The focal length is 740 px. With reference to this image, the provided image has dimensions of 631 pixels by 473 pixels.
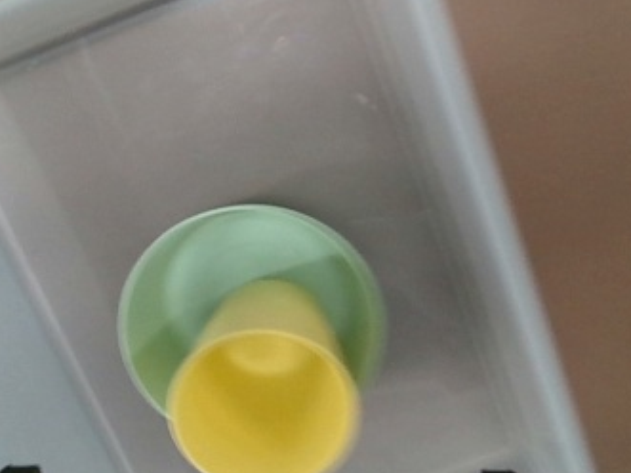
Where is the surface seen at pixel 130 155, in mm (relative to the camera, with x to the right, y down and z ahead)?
(-92, -40, 364)

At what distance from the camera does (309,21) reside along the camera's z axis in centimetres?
34.5

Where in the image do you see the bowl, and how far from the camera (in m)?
[187, 281], 0.384 m

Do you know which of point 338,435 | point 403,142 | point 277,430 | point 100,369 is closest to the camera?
point 338,435

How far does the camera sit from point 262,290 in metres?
0.362

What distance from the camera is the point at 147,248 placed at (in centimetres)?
37.9

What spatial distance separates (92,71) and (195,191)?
0.250 ft

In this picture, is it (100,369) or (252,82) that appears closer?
(252,82)

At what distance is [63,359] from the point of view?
1.301 feet

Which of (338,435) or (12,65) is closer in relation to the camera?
(338,435)

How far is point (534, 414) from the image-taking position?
341mm

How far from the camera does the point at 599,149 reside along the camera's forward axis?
1.199ft

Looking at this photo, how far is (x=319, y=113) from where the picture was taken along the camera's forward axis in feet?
1.176

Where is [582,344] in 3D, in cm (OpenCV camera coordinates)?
(14.2, 5.7, 39.7)

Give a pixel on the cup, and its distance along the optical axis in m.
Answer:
(264, 409), 0.352 m

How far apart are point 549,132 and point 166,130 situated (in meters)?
0.189

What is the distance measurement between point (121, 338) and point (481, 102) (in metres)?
0.212

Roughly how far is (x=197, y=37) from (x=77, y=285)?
14.3 centimetres

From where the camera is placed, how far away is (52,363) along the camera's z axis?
38.7 cm
